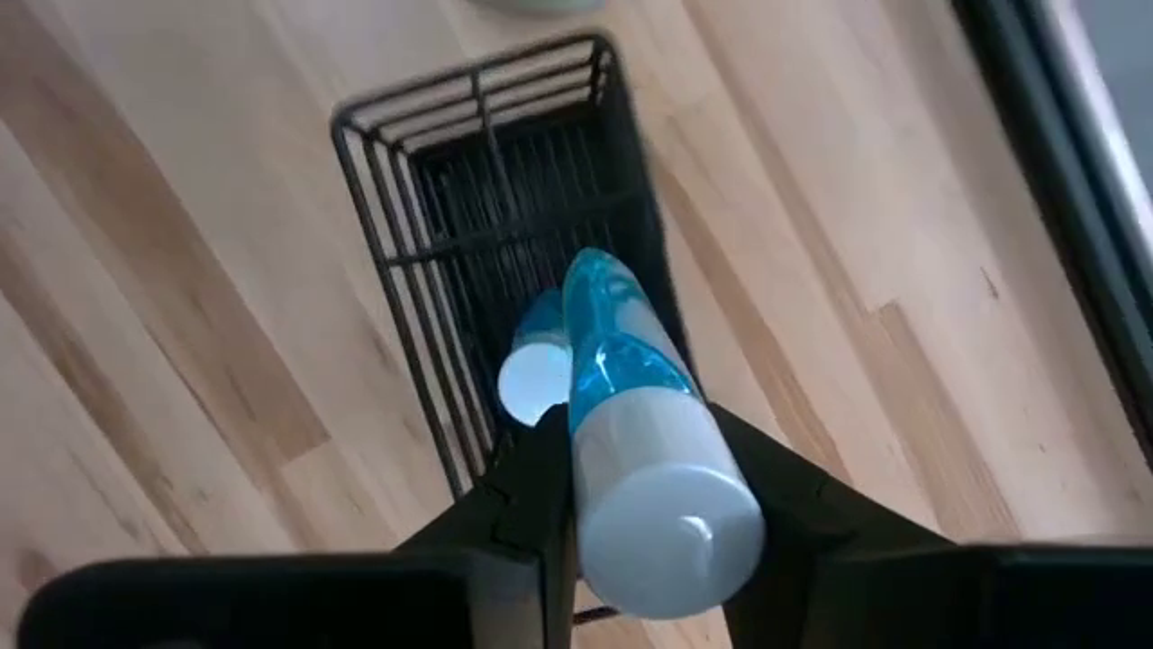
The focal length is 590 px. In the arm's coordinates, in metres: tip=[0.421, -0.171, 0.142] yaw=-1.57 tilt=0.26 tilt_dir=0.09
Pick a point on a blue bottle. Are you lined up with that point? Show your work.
Blue bottle: at (526, 377)
Where the gripper would land: (644, 423)
Error right in the picture: about -0.027 m
Error up in the picture: about 0.001 m
Picture right, in the arm's axes = (cos(yaw), sin(yaw)) = (cos(-1.57), sin(-1.57)) = (0.001, -1.000)
Picture up, in the arm's axes = (-sin(yaw), cos(yaw)) = (1.000, 0.001)
Move = error right * picture right + error up * picture up = -0.027 * (0.001, -1.000) + 0.001 * (1.000, 0.001) = (0.001, 0.027) m
Target = tip + move = (0.421, -0.171) + (0.001, 0.027) = (0.422, -0.144) m
Distance to move = sqrt(0.001^2 + 0.027^2) = 0.027 m
Lined up (within 0.02 m)? 0.027 >= 0.02, so no
